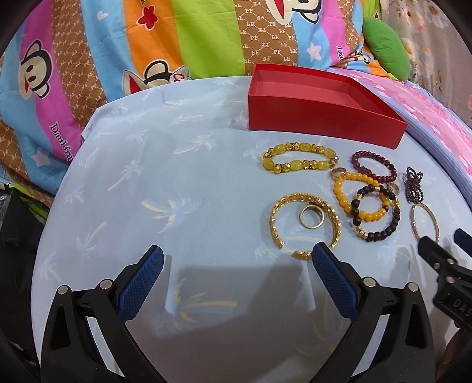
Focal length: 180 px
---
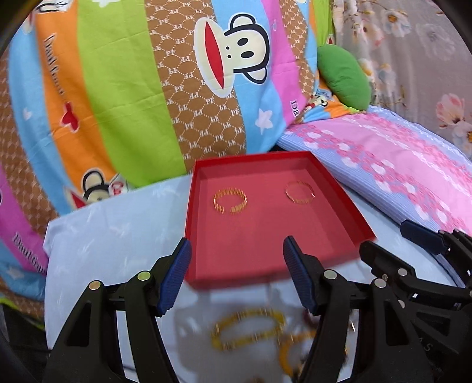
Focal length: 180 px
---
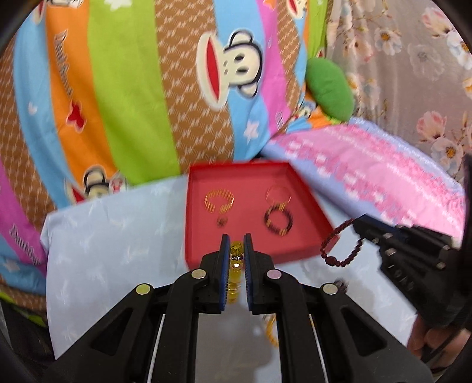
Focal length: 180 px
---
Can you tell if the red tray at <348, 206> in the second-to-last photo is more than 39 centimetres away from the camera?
No.

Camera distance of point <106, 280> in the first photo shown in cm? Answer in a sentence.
I'd say 6.3 centimetres.

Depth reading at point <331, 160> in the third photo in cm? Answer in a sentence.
It's roughly 46.1 centimetres from the lens.

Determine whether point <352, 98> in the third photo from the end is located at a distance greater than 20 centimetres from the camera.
Yes.

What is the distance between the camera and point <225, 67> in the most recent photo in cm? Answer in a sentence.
I'd estimate 35.0 centimetres.

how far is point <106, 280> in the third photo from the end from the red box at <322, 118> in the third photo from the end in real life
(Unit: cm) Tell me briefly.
Close to 25.4 centimetres.

